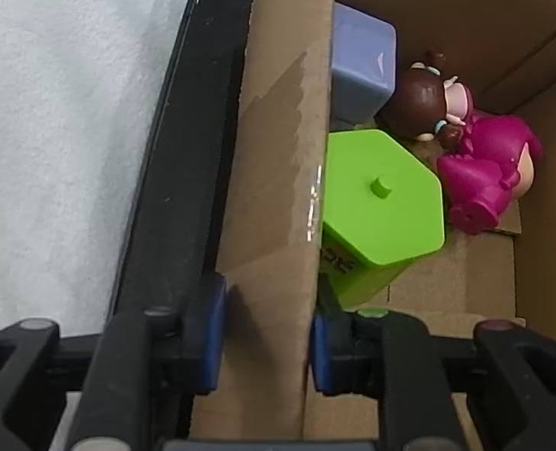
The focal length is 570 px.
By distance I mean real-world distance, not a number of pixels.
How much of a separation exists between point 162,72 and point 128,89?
17 millimetres

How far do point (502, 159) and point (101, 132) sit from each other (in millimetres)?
170

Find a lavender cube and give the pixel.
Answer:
[362,60]

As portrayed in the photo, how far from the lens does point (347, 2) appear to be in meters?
0.22

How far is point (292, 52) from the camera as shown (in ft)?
0.52

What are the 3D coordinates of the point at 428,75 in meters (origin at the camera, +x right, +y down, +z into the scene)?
(0.067, -0.065, 0.240)

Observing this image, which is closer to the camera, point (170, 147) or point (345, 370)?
point (345, 370)

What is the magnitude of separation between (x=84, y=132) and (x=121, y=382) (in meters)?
0.16

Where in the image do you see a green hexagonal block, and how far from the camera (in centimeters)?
(381, 207), 18.5 centimeters

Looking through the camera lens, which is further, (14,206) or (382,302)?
(382,302)

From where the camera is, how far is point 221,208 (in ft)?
0.74

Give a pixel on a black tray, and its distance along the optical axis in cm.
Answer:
(175, 132), 22.7 cm

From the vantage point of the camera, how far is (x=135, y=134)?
0.22 m

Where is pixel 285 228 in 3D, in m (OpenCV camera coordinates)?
(0.002, 0.001, 0.137)

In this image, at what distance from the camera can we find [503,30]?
0.23 meters

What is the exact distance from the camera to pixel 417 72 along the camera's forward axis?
0.791ft

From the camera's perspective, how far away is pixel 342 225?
0.18 metres

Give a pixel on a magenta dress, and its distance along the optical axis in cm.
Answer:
[466, 139], 24.4 cm

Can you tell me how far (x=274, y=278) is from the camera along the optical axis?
137 mm

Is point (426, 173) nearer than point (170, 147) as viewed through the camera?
Yes

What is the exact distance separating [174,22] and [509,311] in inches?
8.16
